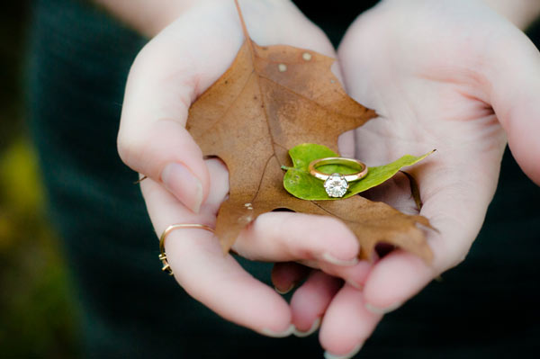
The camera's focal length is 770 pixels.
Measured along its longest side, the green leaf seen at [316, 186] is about 5.3 cm.
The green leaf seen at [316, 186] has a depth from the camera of 27.5 cm.
